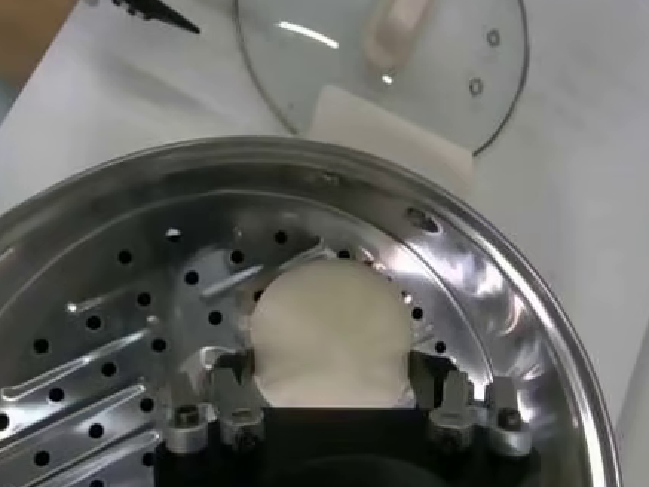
For the surface at (608,343) versus the steamer seen at (541,328), closer to the camera is the steamer seen at (541,328).
The surface at (110,9) is at a depth of 39.0 cm.
From the look of it, the surface at (643,66) is 52.9 cm from the camera.
Looking through the camera, the surface at (12,293) is about 19.9 cm away.
Ranking the surface at (214,303) and the surface at (131,98) by depth, the farther comes out as the surface at (131,98).
